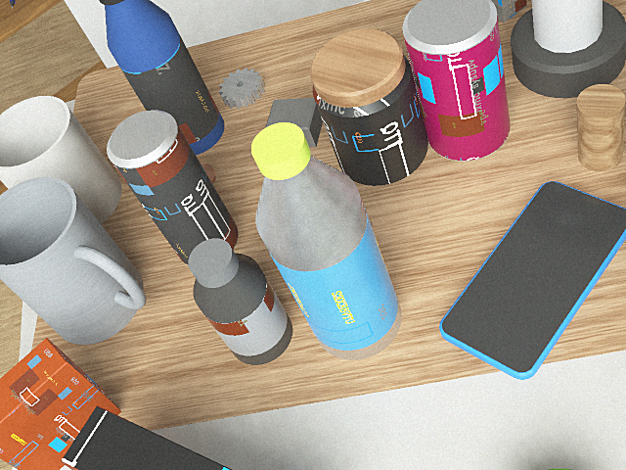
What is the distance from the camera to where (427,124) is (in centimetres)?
63.9

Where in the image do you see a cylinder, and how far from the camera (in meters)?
(601, 127), 0.575 meters

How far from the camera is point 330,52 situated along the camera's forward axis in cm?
60.9

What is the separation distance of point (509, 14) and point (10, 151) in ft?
1.48

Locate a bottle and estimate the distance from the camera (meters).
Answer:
(239, 303), 0.536 meters

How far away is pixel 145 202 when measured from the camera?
23.38 inches

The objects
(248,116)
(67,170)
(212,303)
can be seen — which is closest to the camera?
(212,303)

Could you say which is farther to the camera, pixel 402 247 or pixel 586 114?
pixel 402 247

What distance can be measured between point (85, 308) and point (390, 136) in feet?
0.86

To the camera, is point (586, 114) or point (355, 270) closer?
point (355, 270)

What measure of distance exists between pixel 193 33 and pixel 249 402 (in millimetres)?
712

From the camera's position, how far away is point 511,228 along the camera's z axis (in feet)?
1.95

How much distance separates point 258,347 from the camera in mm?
575

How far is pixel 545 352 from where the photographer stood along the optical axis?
53.4 centimetres

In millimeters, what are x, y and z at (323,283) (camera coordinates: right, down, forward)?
(6, 29, 497)

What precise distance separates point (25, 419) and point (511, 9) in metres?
0.52

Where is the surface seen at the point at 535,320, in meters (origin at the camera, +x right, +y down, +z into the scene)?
(0.148, 0.057, 0.548)

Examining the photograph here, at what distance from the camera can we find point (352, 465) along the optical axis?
1.748 ft

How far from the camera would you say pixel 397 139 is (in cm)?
61.8
